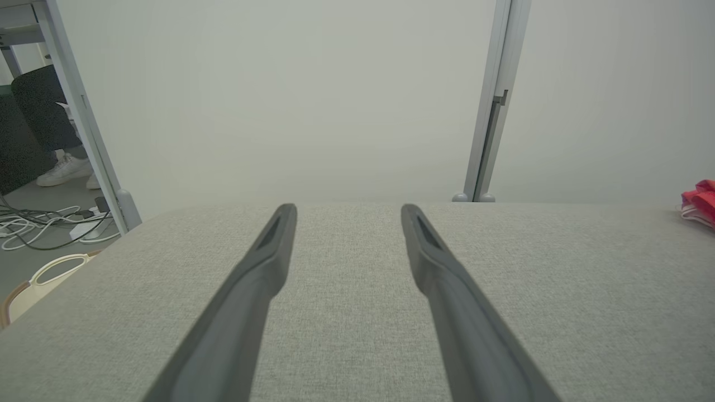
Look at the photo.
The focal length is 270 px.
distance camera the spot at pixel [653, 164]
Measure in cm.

67.2 cm

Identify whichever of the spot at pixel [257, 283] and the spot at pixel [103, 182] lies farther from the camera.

the spot at pixel [103, 182]

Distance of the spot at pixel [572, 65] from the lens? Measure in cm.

58.4 cm

